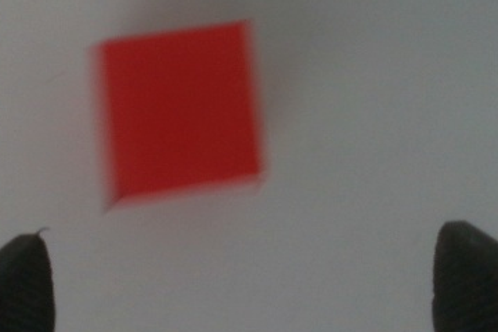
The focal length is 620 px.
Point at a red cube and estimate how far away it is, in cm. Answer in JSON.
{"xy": [177, 72], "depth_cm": 19.9}
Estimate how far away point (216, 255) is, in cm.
24.6
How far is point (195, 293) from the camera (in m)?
0.244
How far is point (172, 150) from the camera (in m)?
0.198
